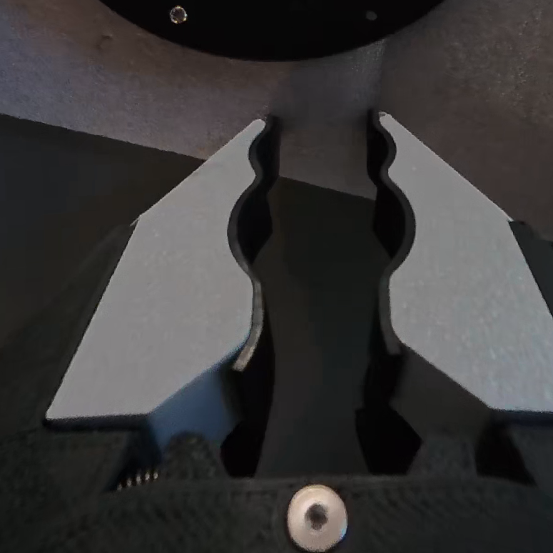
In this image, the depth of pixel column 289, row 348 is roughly 15.9 cm.
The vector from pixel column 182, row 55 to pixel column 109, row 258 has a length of 8.3 cm.
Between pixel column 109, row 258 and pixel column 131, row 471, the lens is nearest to pixel column 131, row 471.
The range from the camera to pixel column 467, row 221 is 9.2 cm.
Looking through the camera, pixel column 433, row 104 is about 13.9 cm away.
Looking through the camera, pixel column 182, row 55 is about 14.5 cm away.
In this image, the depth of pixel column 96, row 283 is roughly 8.8 cm.
